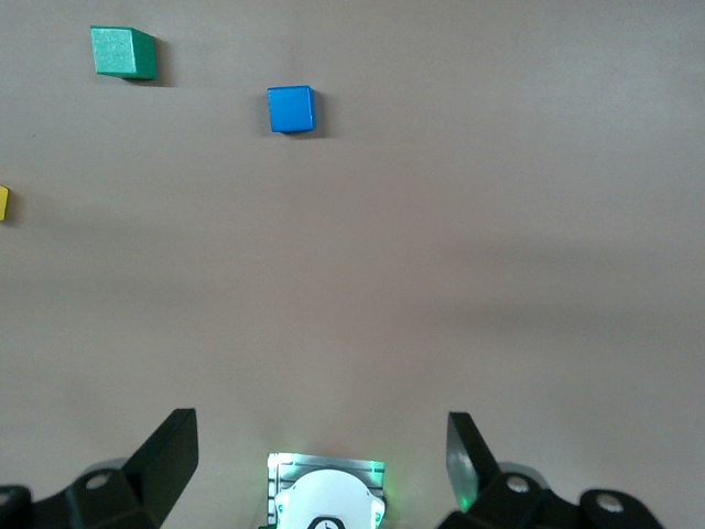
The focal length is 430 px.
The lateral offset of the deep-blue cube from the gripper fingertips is two inches left.
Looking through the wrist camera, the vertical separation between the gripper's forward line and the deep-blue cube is eight inches up.
